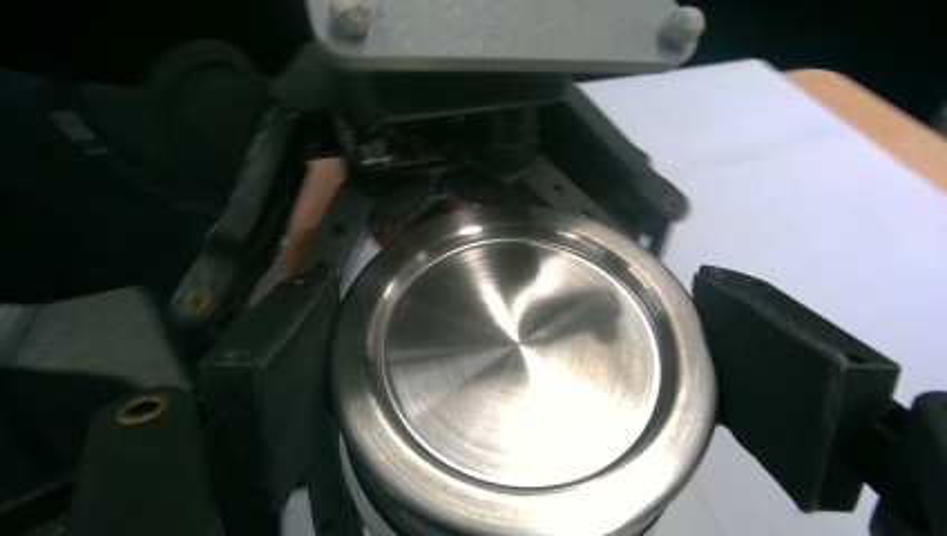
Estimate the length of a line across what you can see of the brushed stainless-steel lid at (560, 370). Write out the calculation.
Actual span ≈ 6.0 cm
Edges: (333, 370), (711, 370)
Span in the image = 711 - 333 = 378 px
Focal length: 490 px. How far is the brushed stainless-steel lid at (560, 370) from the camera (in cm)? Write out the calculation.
Distance from the camera = focal length * actual span / span in the image = 490 * 6.0 / 378 = 7.8 cm
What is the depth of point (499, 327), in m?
0.082
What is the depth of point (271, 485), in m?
0.064
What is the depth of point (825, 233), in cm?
35.5
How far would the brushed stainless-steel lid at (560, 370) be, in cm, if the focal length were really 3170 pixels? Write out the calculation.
Distance from the camera = focal length * actual span / span in the image = 3170 * 6.0 / 378 = 50.3 cm
